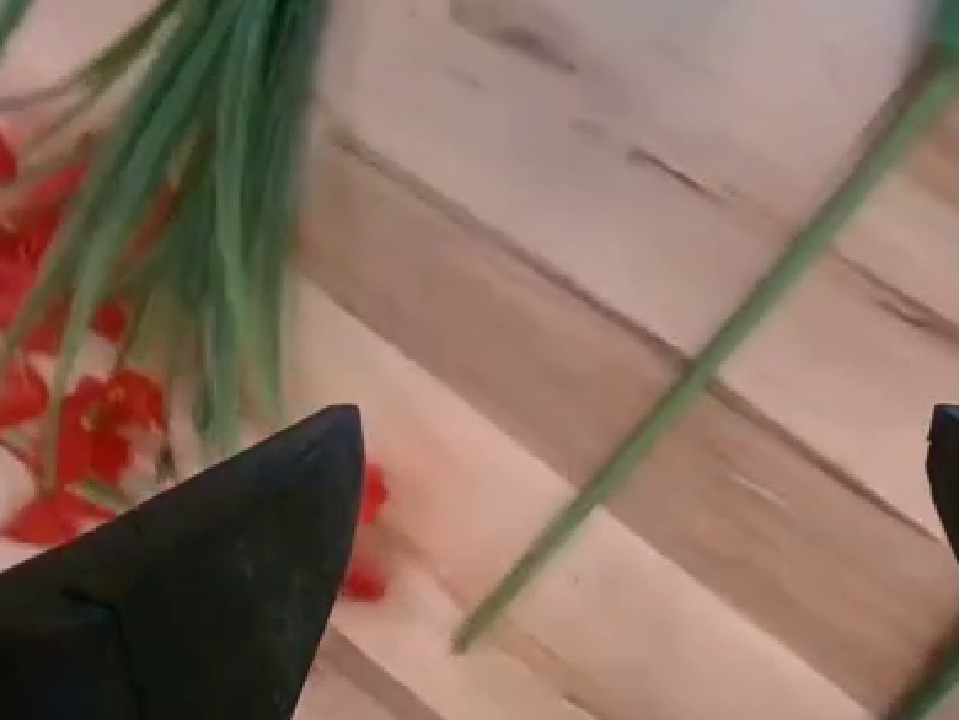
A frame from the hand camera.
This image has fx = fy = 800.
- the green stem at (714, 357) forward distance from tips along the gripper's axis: 60 mm
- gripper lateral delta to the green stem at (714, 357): 17 mm right
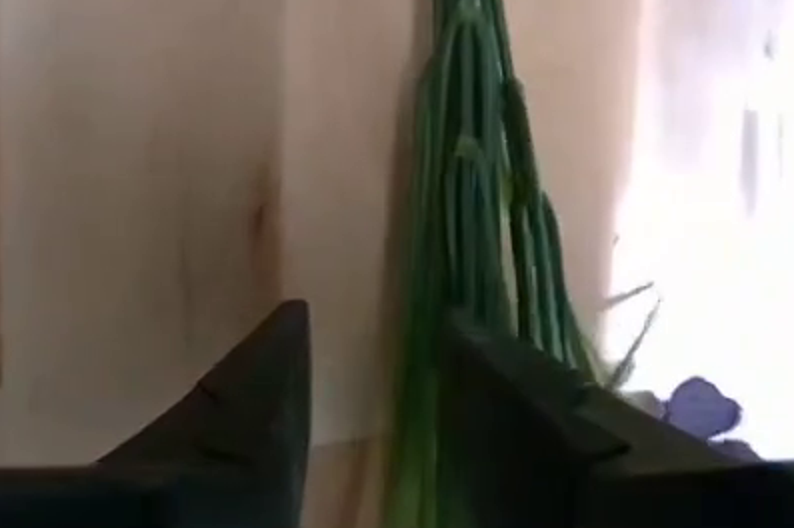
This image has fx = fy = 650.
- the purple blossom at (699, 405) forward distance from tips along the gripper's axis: 48 mm
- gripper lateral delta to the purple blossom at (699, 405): 91 mm right
